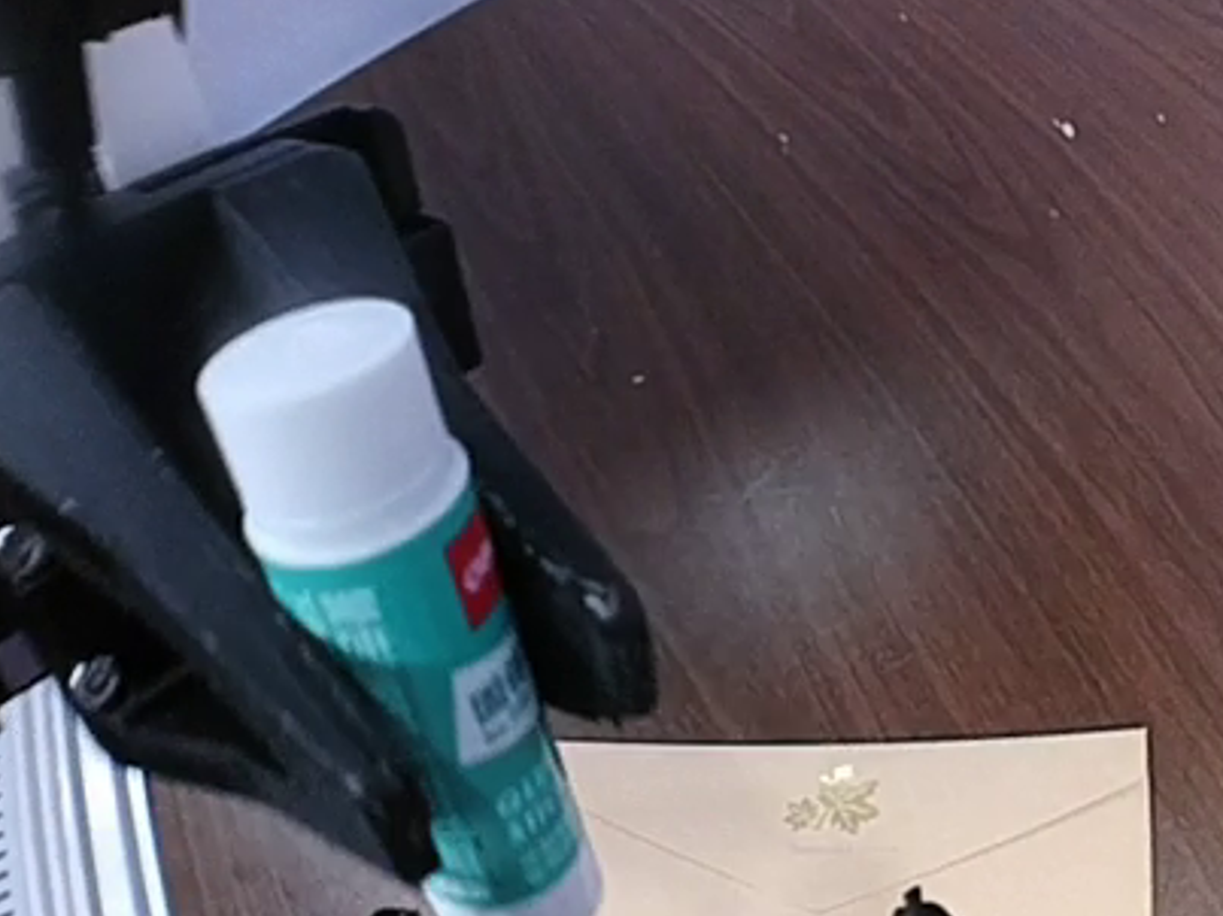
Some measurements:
From the lens, the glue stick is about 7.2 centimetres away.
From the lens, the gold maple-leaf seal is about 32.6 centimetres away.
From the lens, the white cap at x=344, y=462 is about 7.1 centimetres away.
To grasp the white cap at x=344, y=462, the gripper must open about 1.6 centimetres.
